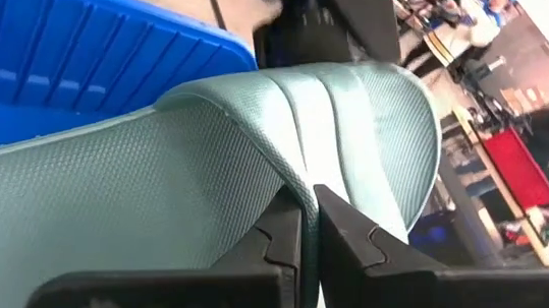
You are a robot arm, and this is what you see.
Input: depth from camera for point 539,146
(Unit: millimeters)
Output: approximately 2541 mm
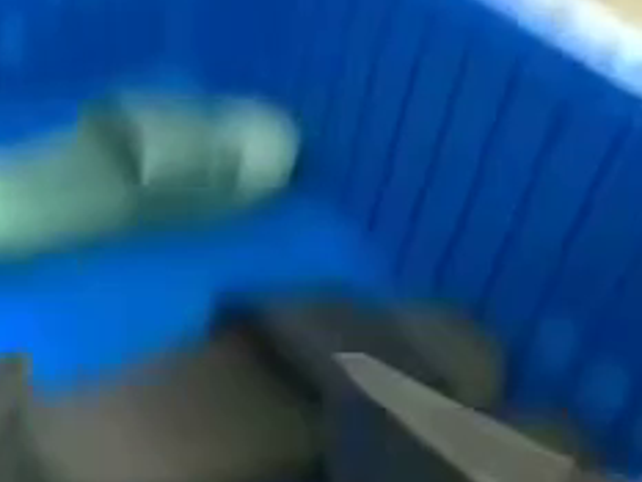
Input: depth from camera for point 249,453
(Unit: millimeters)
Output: approximately 423 mm
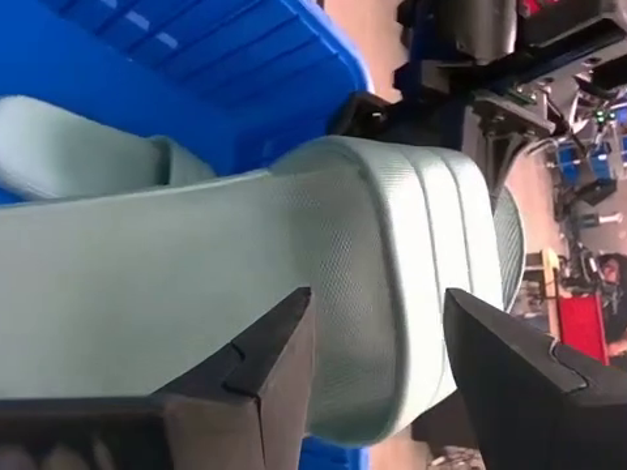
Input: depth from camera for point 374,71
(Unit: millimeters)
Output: approximately 2766 mm
